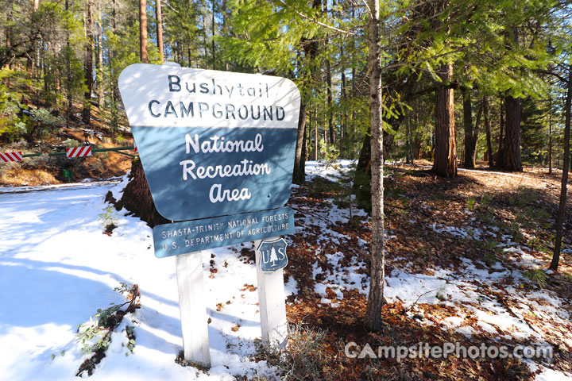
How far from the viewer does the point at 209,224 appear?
106 inches

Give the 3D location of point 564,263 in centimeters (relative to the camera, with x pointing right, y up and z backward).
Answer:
(639, -169, -565)

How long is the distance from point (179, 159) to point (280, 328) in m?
2.36

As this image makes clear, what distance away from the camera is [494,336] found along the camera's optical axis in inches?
138

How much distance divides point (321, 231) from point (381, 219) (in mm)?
2801

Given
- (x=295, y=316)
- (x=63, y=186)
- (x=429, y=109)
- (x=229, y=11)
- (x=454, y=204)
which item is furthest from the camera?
(x=229, y=11)

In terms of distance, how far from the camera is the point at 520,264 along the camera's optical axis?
18.3 ft

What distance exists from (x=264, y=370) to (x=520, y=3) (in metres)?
5.11

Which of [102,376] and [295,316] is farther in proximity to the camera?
[295,316]

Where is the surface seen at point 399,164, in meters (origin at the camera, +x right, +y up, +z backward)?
(5.46, 1.24, -11.87)

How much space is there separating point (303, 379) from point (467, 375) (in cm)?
193

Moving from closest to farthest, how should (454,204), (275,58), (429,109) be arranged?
(275,58)
(454,204)
(429,109)

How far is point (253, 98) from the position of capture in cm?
293

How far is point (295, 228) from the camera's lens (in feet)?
19.0

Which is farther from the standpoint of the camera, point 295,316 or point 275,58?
point 275,58

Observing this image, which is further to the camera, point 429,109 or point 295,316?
point 429,109

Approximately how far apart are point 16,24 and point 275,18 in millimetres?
17488

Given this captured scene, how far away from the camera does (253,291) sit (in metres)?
4.01

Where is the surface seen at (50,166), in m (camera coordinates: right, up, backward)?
(-11.78, 1.21, -12.30)

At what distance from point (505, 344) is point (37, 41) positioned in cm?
2290

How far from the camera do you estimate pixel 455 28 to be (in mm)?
2984

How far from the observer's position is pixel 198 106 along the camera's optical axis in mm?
2602

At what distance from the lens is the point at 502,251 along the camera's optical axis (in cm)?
597
